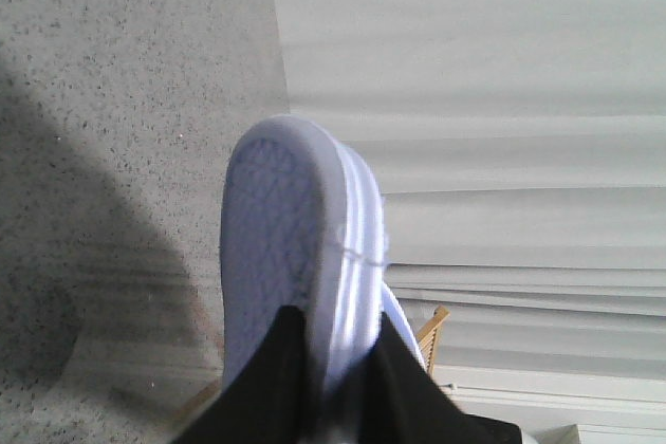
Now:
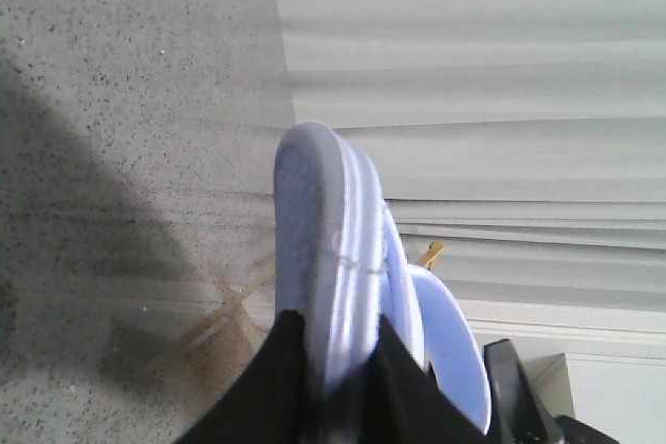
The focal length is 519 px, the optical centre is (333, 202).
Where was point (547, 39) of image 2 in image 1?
[541, 113]
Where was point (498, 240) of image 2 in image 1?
[503, 305]
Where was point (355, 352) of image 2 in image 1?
moved
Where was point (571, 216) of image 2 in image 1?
[575, 282]
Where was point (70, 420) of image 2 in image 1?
out of view
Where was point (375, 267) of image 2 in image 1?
moved
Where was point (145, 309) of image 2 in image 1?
[147, 376]
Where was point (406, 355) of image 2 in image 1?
on the gripper
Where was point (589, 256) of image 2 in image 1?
[596, 323]
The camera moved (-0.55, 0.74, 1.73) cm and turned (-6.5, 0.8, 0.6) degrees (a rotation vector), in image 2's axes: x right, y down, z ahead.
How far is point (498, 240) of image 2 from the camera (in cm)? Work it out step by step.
Same point in image 1: (503, 305)
Lens distortion: small
With the camera's turn undone = (503, 305) rotated by (6.5, -0.8, -0.6) degrees = (493, 243)
Shift in x = 493 - 498 = -5 px, too small to triangulate
Depth ≈ 115.0 cm
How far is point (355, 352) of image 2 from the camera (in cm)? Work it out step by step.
Same point in image 1: it moved, so can't triangulate
Depth ≈ 9.5 cm
